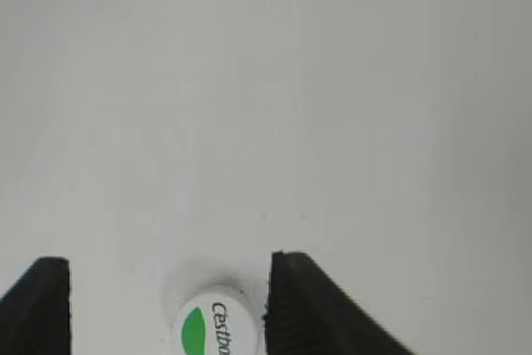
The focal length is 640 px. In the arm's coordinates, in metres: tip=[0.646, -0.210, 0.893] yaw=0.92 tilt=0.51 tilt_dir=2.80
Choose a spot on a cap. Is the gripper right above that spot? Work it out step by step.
Cap: at (215, 336)
Spot straight below the gripper: (216, 255)
Error right in the image ≈ 0.000 m
Error up in the image ≈ -0.026 m
Image right, in the arm's axes = (cos(yaw), sin(yaw)) = (cos(0.92), sin(0.92)) = (0.606, 0.796)
Image up, in the arm's axes = (-sin(yaw), cos(yaw)) = (-0.796, 0.606)
Move = error right × image right + error up × image up = 0.000 × (0.606, 0.796) + (-0.026) × (-0.796, 0.606) = (0.021, -0.016) m
Target = tip + move = (0.646, -0.210) + (0.021, -0.016) = (0.667, -0.226) m
Distance to move = √(0.021² + (-0.016)²) = 0.026 m
Lined up (within 0.02 m)? 0.026 ≥ 0.02, so no
